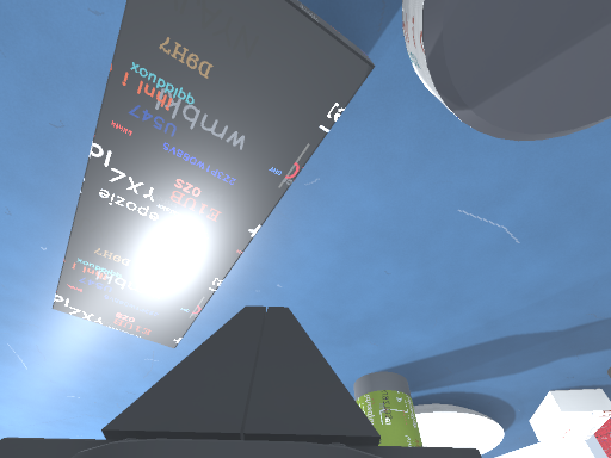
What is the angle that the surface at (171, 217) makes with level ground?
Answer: roughly 0 deg
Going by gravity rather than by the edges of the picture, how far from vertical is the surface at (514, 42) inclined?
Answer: roughly 90 deg
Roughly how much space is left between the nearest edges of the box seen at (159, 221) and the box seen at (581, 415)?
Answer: roughly 11.7 in
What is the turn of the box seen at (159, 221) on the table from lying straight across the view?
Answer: roughly 57 deg
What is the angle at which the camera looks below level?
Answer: roughly 52 deg
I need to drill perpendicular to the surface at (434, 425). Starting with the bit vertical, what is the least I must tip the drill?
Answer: roughly 0 deg
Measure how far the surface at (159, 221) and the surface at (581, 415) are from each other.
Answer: roughly 13.9 in
